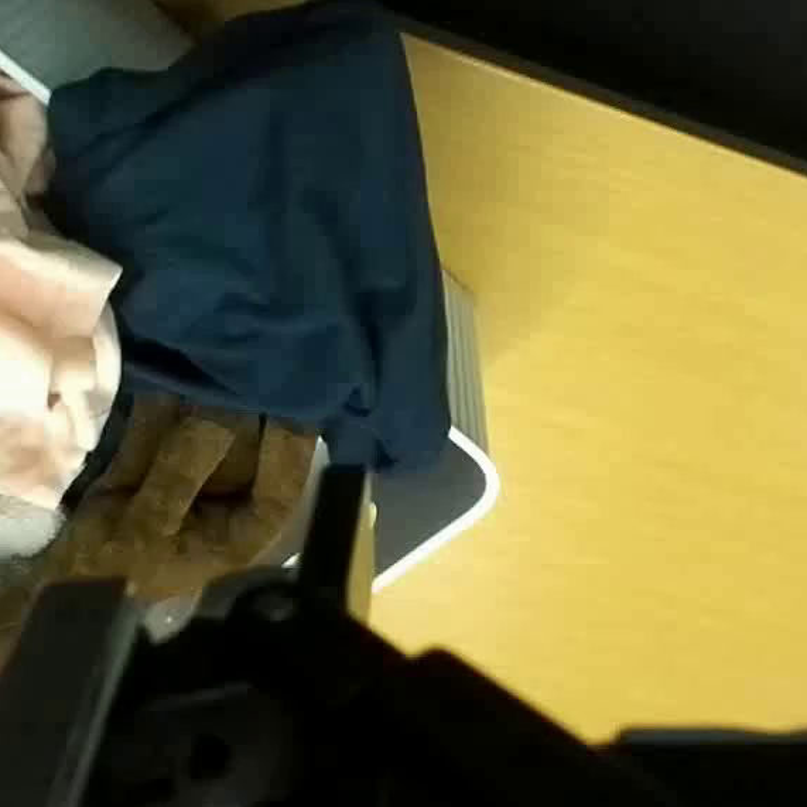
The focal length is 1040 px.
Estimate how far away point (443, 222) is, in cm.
57.0
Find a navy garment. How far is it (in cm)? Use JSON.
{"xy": [238, 177], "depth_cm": 37.4}
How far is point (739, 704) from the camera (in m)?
0.789
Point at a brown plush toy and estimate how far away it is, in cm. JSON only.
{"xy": [187, 509], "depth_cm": 51.7}
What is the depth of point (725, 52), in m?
1.223
